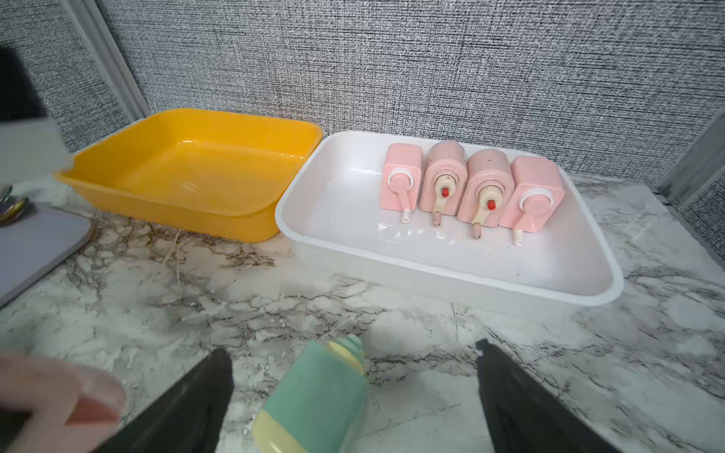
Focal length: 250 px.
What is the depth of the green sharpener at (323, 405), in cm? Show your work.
Real size: about 5.3 cm
Edge pixels: (283, 378), (353, 426)
Size in the image = sqrt((353 - 283)^2 + (426 - 378)^2) = 85 px
Distance = focal length * real size / size in the image = 250 * 5.3 / 85 = 15.6 cm
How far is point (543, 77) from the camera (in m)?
0.435
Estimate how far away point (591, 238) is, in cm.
27.3
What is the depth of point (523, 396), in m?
0.069
